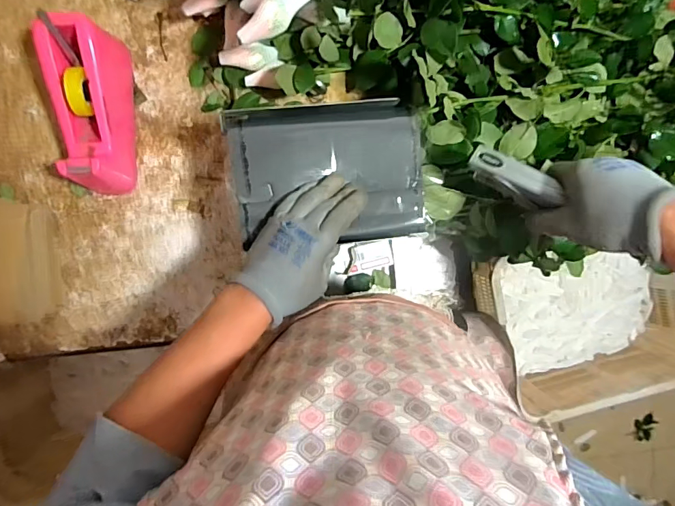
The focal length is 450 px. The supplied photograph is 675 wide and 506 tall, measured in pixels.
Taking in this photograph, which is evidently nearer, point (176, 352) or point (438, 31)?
point (176, 352)

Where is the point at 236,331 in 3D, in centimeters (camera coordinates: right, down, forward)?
(-9.5, 7.4, 42.1)

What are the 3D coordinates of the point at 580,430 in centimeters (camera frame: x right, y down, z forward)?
(90.8, 66.4, 167.1)

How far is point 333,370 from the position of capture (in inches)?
13.23

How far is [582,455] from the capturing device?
1.559 metres

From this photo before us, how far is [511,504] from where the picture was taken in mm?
221

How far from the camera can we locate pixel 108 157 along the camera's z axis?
54.6 centimetres

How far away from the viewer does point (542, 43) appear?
529mm

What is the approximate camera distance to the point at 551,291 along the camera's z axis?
137.4 centimetres

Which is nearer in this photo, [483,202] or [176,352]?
[176,352]

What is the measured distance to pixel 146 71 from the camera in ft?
2.003

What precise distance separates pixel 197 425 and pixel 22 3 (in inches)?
23.02

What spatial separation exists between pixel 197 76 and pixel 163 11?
0.095m

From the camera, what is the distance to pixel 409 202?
0.505m

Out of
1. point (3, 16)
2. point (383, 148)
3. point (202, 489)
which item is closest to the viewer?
point (202, 489)

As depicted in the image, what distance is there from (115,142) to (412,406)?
19.22 inches

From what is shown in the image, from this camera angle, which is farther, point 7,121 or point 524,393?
point 524,393

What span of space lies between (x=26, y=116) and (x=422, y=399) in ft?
2.032

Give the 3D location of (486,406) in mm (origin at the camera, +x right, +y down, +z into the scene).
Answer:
(101, 104, 302)

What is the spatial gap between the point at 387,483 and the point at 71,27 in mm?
575

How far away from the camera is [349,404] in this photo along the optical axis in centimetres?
30.0

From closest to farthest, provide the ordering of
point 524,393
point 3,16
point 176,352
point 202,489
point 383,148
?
point 202,489
point 176,352
point 383,148
point 3,16
point 524,393

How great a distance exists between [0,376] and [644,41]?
1423 mm
